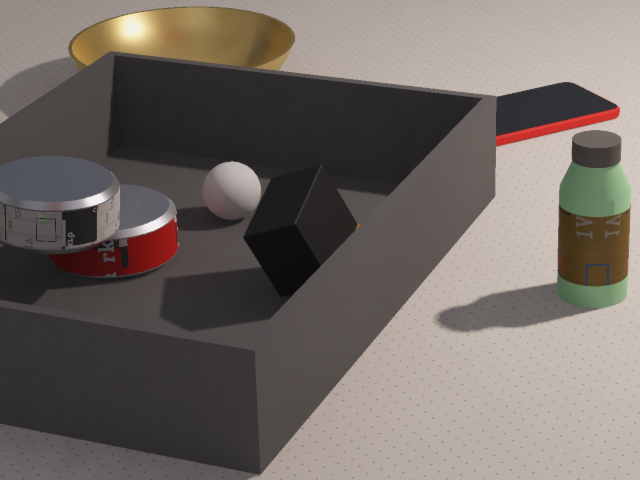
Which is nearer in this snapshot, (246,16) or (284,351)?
(284,351)

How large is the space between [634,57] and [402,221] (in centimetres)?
50.2

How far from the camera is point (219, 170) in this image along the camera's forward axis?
1357 millimetres

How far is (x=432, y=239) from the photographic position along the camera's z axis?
50.70 inches

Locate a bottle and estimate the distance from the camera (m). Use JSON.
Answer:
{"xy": [594, 223], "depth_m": 1.217}

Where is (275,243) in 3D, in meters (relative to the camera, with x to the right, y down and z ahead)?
(-0.027, 0.002, 1.228)

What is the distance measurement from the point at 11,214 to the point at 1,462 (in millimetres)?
195

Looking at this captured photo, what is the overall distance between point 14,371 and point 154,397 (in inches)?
3.43

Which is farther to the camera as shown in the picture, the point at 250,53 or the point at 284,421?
the point at 250,53

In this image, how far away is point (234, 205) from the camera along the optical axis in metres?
1.35

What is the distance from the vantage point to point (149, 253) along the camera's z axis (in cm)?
128.8

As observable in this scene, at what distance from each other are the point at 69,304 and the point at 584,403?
1.105 feet

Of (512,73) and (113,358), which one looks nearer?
(113,358)

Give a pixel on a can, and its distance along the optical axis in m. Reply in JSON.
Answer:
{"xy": [57, 204], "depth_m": 1.224}

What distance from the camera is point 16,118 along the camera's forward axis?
1.36 meters

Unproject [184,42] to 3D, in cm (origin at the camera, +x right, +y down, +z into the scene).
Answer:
(-11.3, -16.4, 166.3)

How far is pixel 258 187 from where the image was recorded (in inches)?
53.61

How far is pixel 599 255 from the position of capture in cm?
122.6

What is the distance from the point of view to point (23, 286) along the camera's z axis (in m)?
1.29
